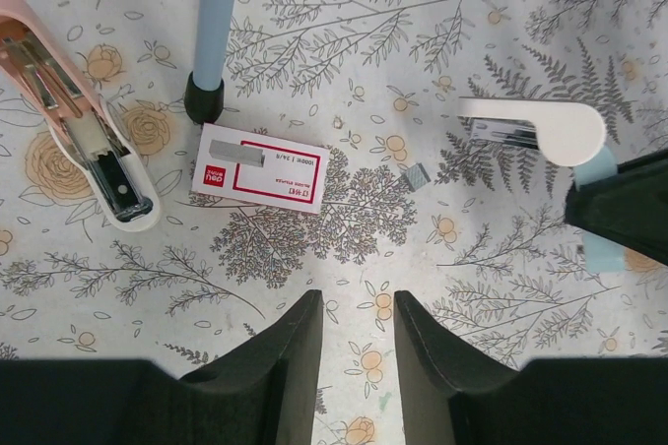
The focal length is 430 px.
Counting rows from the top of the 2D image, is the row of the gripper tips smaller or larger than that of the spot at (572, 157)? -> larger
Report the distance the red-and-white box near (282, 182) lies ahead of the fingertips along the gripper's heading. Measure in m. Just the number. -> 0.089
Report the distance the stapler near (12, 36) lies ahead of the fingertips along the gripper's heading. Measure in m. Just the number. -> 0.082
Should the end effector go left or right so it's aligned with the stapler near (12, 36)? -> left
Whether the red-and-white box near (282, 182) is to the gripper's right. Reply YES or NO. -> NO
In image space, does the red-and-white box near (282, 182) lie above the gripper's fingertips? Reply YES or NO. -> YES
